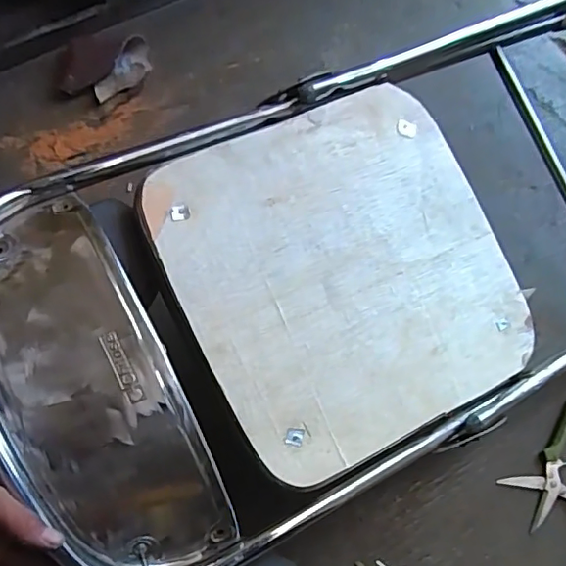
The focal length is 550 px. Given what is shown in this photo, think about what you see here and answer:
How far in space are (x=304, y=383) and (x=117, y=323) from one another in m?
0.20

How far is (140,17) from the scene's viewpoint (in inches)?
38.97

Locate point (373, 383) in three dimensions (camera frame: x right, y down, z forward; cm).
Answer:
(9.6, 11.0, 57.6)

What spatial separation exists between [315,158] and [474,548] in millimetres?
490

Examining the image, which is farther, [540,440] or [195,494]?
[540,440]

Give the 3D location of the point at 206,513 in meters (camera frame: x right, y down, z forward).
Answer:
(-0.070, 0.210, 0.468)

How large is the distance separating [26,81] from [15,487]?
72.0 cm

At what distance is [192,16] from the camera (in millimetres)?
1014

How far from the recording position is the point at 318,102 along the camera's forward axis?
2.144 ft

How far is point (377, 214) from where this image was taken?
63.9 centimetres

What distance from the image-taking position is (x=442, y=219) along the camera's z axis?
2.177 ft

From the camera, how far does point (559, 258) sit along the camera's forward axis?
81.3 centimetres

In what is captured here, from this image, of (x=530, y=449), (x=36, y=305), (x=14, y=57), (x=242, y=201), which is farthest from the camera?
(x=14, y=57)

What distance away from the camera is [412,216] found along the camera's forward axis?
65.3 cm

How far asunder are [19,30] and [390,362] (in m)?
0.79

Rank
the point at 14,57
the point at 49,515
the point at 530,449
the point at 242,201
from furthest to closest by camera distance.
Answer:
the point at 14,57
the point at 530,449
the point at 242,201
the point at 49,515

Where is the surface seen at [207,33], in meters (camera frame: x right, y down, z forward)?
(-0.129, -0.406, 0.992)

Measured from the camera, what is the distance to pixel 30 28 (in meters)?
0.93

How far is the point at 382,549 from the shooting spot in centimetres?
60.9

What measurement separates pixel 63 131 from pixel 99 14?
0.718 feet

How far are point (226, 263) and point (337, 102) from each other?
0.774 ft

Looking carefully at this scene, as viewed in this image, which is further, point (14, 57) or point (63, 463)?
point (14, 57)
